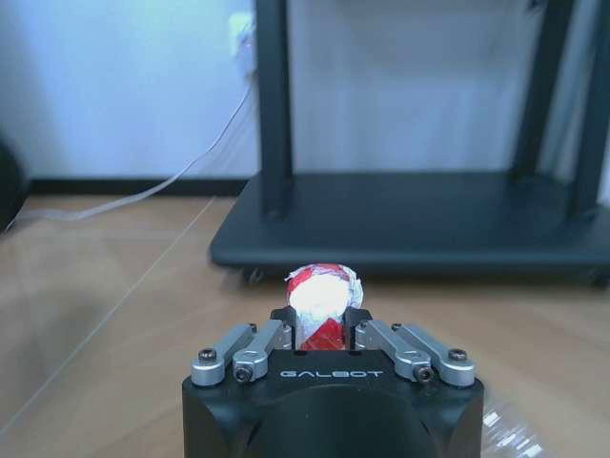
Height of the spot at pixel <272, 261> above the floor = 76 mm
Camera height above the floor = 346 mm
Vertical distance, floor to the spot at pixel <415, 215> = 86 mm
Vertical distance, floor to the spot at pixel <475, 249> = 85 mm
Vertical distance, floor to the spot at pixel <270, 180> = 155 mm
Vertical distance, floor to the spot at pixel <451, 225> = 85 mm
